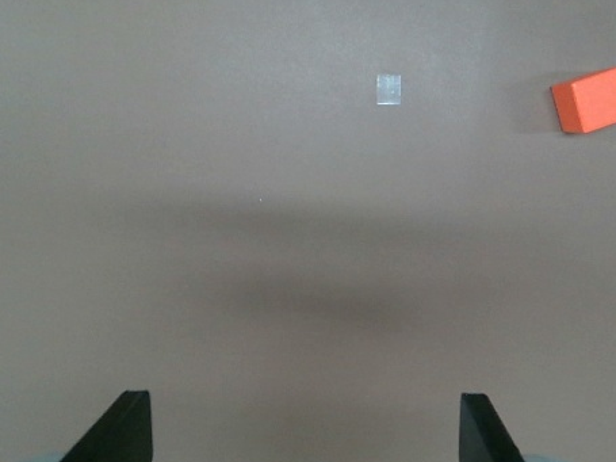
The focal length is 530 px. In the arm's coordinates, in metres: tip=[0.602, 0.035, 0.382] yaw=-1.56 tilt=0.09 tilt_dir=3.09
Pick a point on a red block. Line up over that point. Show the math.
Red block: pixel (593, 102)
Going straight down, the gripper lands at: (332, 199)
Gap right in the picture ≈ 0.241 m
Gap up in the picture ≈ 0.093 m
Picture right, in the arm's axes = (cos(yaw), sin(yaw)) = (cos(-1.56), sin(-1.56)) = (0.011, -1.000)
Picture up, in the arm's axes = (-sin(yaw), cos(yaw)) = (1.000, 0.011)
Move = gap right × picture right + gap up × picture up = 0.241 × (0.011, -1.000) + 0.093 × (1.000, 0.011) = (0.096, -0.240) m
Goal = tip + move = (0.602, 0.035) + (0.096, -0.240) = (0.698, -0.205) m
Distance to move = √(0.096² + (-0.240)²) = 0.258 m
Lined up before moving (within 0.02 m)? 0.258 ≥ 0.02, so no
